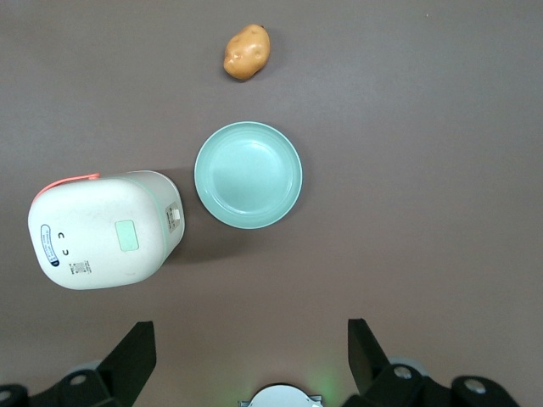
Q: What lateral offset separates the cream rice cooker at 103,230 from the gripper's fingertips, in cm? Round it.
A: 23 cm left, approximately.
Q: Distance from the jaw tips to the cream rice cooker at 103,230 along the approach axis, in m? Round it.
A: About 0.30 m along the axis.
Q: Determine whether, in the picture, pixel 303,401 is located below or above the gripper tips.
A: In the picture, pixel 303,401 is below the gripper tips.
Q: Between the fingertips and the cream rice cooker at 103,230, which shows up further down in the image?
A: In the image, the fingertips appear further down.
